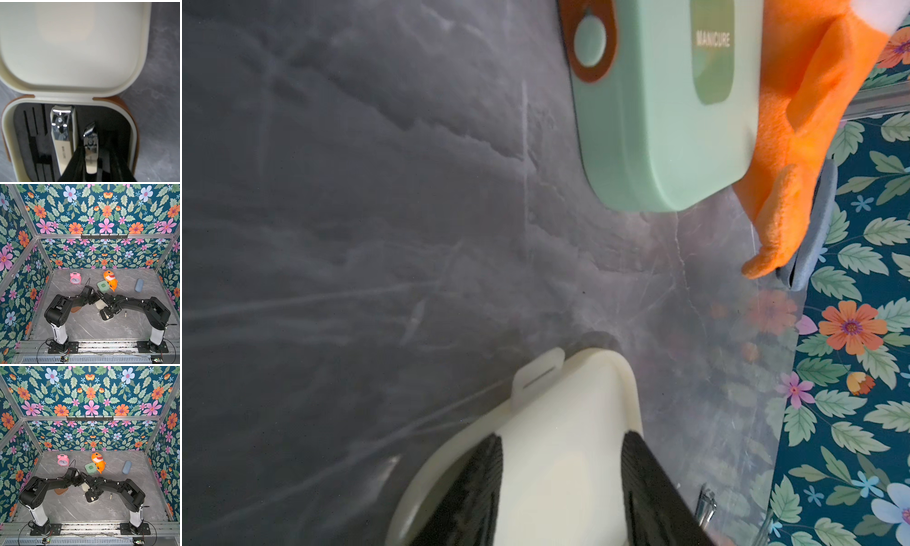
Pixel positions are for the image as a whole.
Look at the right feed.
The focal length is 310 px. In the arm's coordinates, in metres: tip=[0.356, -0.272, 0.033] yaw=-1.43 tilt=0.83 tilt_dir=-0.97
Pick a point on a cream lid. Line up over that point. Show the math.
Cream lid: at (569, 402)
Going straight down, the gripper lands at: (533, 422)
Gap right in the image ~ 0.018 m
Gap up in the image ~ 0.000 m
Image right, in the arm's axes = (cos(yaw), sin(yaw)) = (cos(-1.43), sin(-1.43)) = (0.140, -0.990)
Image up, in the arm's axes = (-sin(yaw), cos(yaw)) = (0.990, 0.140)
Move = gap right * image right + gap up * image up = 0.018 * (0.140, -0.990) + 0.000 * (0.990, 0.140) = (0.003, -0.018) m
New position = tip + move = (0.356, -0.272) + (0.003, -0.018) = (0.359, -0.290) m
Length of the move = sqrt(0.003**2 + (-0.018)**2) = 0.018 m
Lined up before the move (within 0.02 m)? 0.018 < 0.02, so yes
